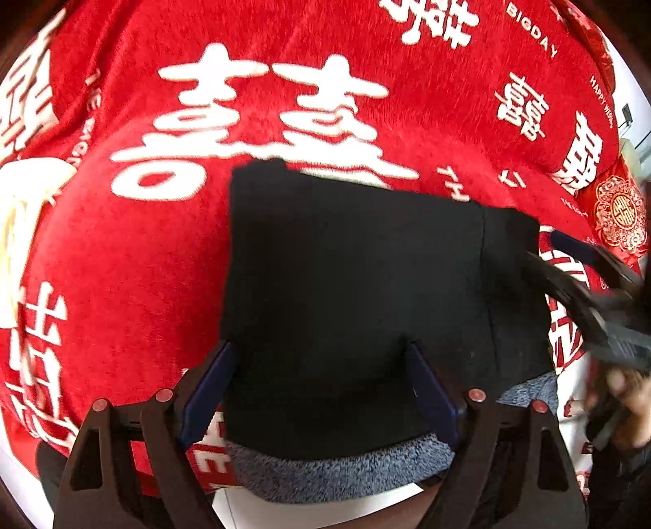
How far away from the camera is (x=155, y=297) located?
16.5 centimetres

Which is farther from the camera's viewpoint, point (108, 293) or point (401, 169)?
point (401, 169)

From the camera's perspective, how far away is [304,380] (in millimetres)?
114

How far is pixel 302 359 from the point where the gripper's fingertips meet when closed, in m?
0.016

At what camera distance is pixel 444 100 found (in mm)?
332

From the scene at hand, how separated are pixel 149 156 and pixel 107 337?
20.7 cm

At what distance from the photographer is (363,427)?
10.9cm

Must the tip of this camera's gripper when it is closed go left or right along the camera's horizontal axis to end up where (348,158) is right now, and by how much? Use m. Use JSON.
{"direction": "right", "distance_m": 0.033}

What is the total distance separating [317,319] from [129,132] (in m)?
0.384

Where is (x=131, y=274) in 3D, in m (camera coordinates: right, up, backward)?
(-0.156, 0.003, -0.166)

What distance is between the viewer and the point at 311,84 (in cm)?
29.5

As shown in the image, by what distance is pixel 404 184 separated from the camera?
0.261m

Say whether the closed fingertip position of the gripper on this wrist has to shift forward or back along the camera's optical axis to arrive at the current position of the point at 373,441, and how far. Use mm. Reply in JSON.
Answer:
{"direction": "back", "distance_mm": 24}

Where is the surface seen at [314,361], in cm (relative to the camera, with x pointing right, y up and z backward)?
(-0.3, -4.1, -11.8)

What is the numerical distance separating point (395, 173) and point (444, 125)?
0.822 ft

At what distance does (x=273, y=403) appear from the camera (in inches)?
4.31

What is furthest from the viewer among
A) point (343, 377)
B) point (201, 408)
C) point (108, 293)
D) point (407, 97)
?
point (407, 97)

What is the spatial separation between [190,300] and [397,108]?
0.411m

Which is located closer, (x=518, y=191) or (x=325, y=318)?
(x=325, y=318)

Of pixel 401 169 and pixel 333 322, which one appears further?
pixel 401 169

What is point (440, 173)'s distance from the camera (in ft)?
0.966

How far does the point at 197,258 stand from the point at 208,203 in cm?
5.6

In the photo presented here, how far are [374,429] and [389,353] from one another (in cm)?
4.1

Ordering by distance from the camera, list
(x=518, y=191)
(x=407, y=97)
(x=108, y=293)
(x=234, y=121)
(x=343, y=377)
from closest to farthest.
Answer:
(x=343, y=377)
(x=108, y=293)
(x=234, y=121)
(x=407, y=97)
(x=518, y=191)

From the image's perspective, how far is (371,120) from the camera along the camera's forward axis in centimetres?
32.3

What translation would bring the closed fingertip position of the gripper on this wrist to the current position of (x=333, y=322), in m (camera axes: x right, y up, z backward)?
(0.007, 0.012, 0.007)

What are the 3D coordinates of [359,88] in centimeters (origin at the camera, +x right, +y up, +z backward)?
(6.1, 29.4, -30.6)
